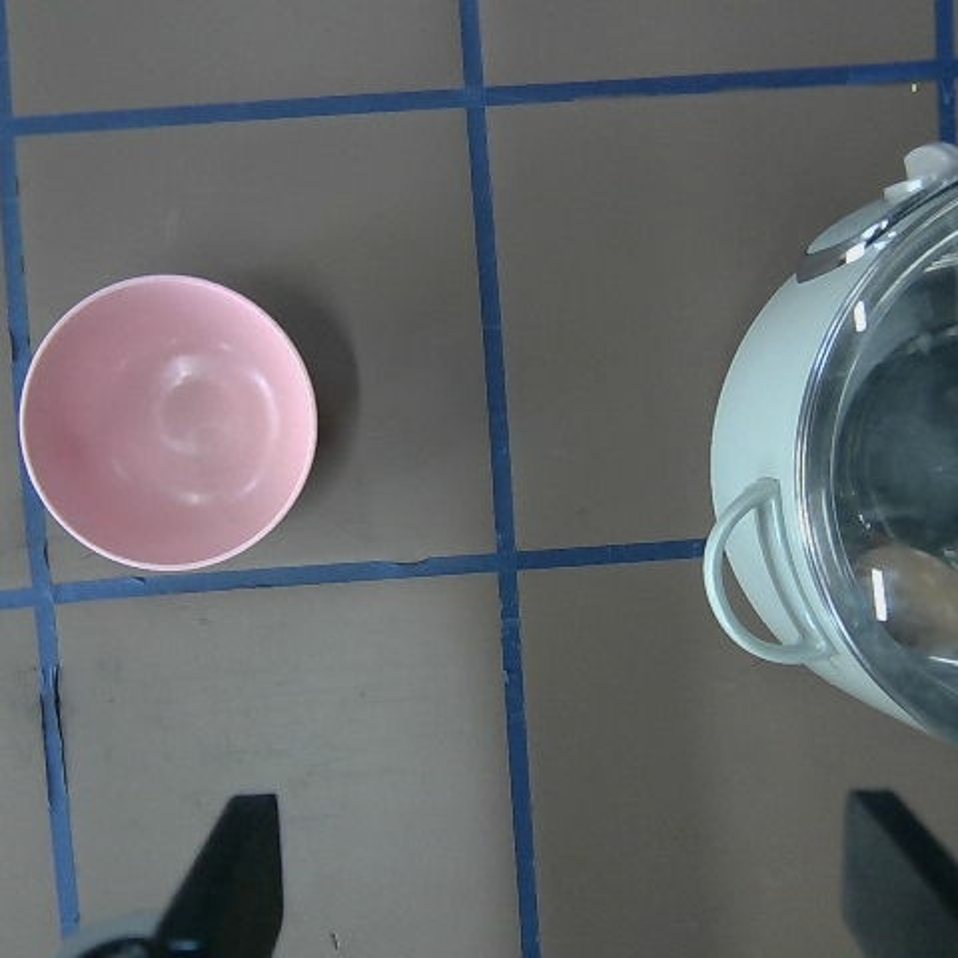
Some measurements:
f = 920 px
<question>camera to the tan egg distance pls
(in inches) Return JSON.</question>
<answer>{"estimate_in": 16.2}</answer>
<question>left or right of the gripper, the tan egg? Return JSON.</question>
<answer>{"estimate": "right"}</answer>
